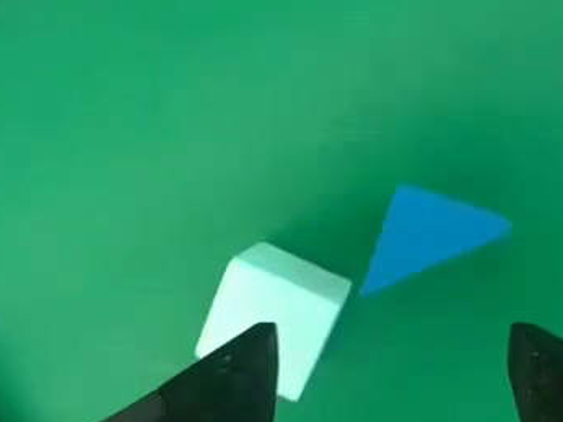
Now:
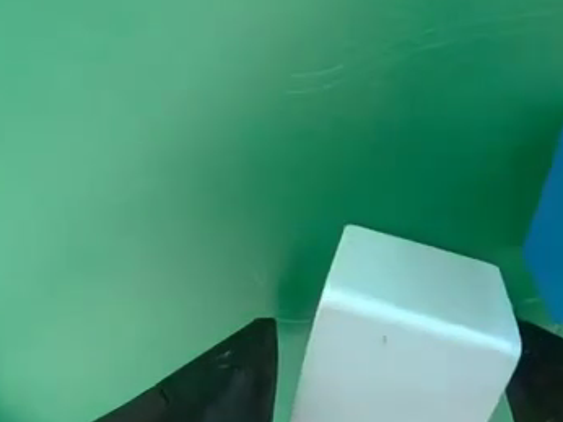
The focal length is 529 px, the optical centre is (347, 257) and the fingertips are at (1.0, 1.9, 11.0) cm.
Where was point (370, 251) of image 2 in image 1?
[267, 249]
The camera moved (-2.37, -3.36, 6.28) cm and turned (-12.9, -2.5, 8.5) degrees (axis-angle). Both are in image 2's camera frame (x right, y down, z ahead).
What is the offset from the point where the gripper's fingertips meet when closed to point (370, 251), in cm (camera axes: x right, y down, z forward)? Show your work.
In image 1: (267, 249)
Lens distortion: small
Without the rotation = (267, 249) rotated by (12.9, 2.5, -8.5) degrees = (279, 139)
Shift in y = 139 − 251 = -112 px
Pixels from centre = 139 − 257 = -118 px
Depth = (focal length × move down − pixels from centre × move ahead) ÷ shift = (529 × (-3.36) − (-118) × 6.28) ÷ (-112) = (-1777.44 − (-741.04)) ÷ (-112) = -1036.4 ÷ (-112) = 9.3 cm
Right of the camera = (x − centre x) × depth ÷ focal length = (370 − 347) × 9.3 ÷ 529 = 0.4 cm
Down from the camera = (y − centre y) × depth ÷ focal length = (251 − 257) × 9.3 ÷ 529 = -0.1 cm
From the fingertips = (right, down, depth) − fingertips = (0.4, -0.1, 9.3) − (1.0, 1.9, 11.0) = (-0.6, -2.0, -1.7) cm
Would closing now pinch that exact spot? no
